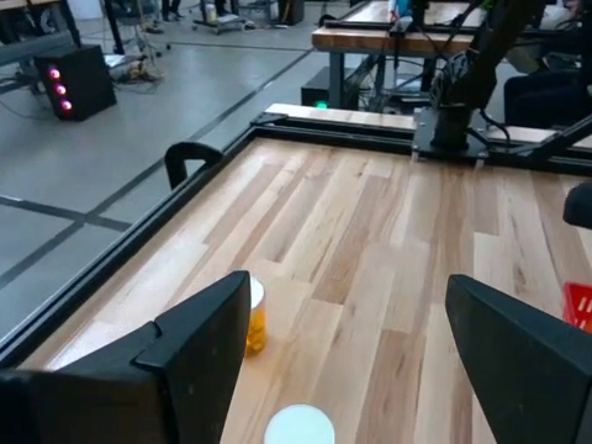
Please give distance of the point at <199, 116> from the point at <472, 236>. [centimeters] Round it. approx. 295 centimeters
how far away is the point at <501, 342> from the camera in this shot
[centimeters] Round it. approx. 8 centimeters
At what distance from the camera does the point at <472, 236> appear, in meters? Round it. approx. 0.51 meters
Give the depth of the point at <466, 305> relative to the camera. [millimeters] approx. 93 millimeters
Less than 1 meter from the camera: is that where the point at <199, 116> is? no
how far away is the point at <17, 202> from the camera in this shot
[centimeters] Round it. approx. 226 centimeters
